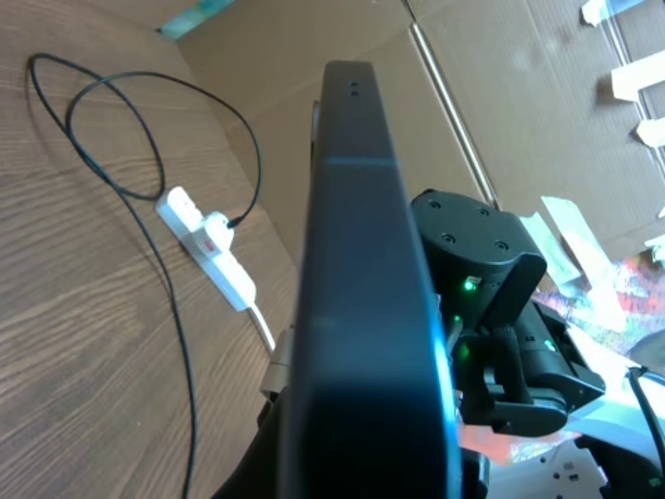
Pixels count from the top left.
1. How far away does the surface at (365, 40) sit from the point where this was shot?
87.3 centimetres
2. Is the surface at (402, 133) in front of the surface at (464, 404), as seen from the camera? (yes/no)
no
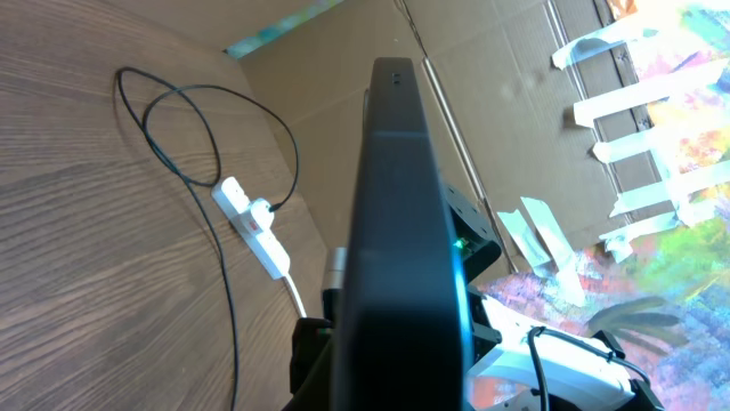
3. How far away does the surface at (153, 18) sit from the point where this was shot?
65.8 centimetres
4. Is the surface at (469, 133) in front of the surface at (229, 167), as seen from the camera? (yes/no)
no
